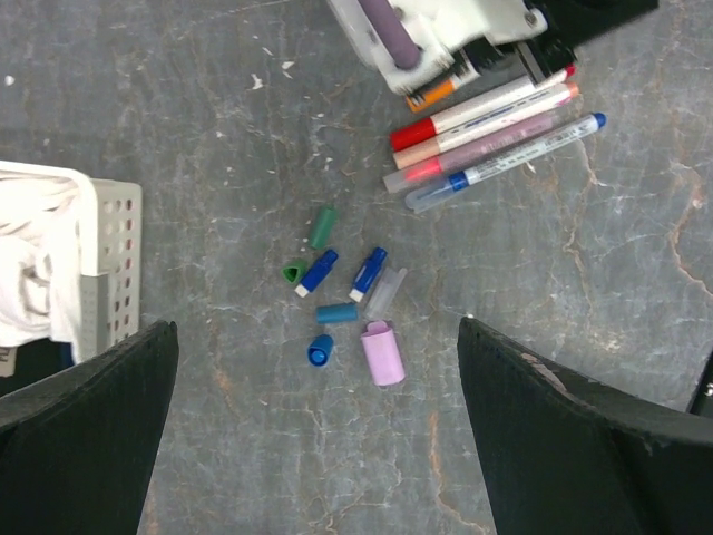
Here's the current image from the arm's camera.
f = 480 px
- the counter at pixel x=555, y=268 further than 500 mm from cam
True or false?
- False
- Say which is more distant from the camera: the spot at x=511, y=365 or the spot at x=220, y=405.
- The spot at x=220, y=405
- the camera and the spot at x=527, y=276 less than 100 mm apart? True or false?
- False
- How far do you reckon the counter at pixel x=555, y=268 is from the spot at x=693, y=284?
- 89 mm
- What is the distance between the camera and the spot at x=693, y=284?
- 337 mm
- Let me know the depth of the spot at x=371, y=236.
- 352 mm
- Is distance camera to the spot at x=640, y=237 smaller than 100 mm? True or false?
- False
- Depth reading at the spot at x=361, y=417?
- 376 mm
